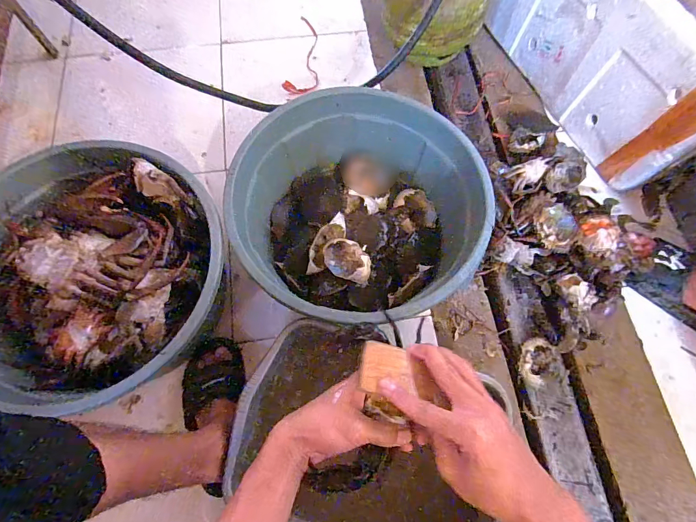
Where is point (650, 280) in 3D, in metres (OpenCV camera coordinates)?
(0.589, 0.037, 0.711)

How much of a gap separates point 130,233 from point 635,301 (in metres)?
0.911

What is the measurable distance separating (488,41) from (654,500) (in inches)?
41.32

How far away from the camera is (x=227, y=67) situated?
91.3 cm

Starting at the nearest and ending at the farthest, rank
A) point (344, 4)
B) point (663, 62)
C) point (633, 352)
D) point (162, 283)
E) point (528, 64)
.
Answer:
1. point (162, 283)
2. point (663, 62)
3. point (633, 352)
4. point (528, 64)
5. point (344, 4)

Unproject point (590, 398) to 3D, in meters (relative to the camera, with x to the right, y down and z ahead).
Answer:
(0.455, 0.258, 0.684)

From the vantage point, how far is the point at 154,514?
635mm

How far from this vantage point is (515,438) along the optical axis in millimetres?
296

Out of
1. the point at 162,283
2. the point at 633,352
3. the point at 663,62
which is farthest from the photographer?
the point at 633,352

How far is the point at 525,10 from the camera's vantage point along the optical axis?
84.3 cm

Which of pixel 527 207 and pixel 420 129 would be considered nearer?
pixel 420 129

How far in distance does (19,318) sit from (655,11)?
1.141m

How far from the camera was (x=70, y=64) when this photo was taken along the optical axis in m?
0.882

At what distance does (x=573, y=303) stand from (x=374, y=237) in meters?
0.389

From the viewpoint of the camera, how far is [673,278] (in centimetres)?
69.1

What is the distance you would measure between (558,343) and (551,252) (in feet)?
0.574

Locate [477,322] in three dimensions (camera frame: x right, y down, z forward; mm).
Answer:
(258, 122, 726)

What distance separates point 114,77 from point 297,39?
0.461 m

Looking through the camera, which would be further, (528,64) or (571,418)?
(528,64)

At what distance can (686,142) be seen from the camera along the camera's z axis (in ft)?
2.099

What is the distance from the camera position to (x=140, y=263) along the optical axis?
21.34 inches

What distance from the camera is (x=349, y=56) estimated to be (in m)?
0.942
